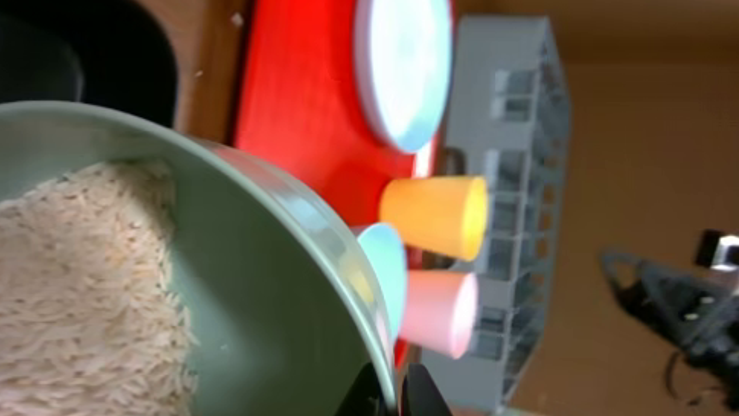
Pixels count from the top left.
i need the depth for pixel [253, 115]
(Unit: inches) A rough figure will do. 11in
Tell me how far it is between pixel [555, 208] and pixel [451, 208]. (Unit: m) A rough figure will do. 0.63m
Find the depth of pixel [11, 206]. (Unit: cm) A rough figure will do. 13cm
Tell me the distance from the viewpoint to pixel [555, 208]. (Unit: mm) 963mm
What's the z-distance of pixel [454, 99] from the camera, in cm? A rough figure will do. 60cm
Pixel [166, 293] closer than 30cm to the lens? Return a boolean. true
